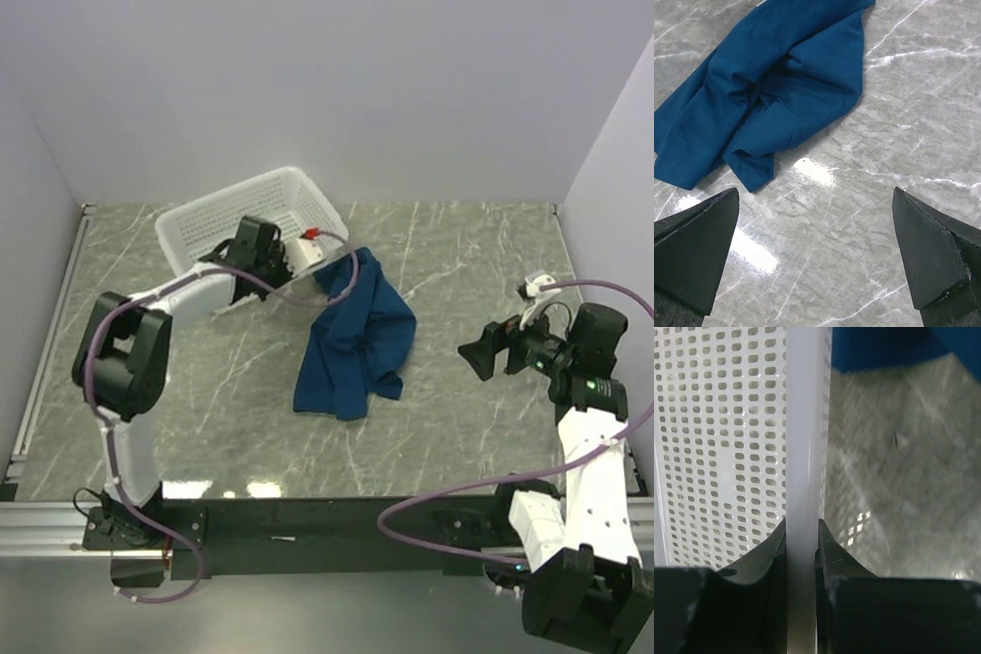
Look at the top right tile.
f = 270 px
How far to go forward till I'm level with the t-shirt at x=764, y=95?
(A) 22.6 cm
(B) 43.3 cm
(A) 22.6 cm
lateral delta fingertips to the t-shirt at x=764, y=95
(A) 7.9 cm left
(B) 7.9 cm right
(A) 7.9 cm left
